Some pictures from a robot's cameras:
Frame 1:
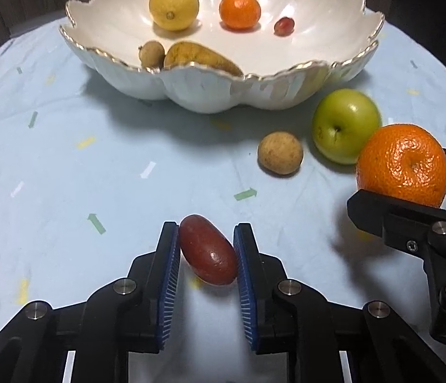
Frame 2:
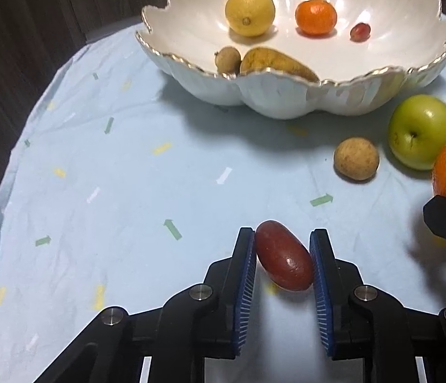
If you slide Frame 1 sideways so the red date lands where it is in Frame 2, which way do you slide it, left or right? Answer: right
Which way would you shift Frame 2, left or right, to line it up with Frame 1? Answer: left
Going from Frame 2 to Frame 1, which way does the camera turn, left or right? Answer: right
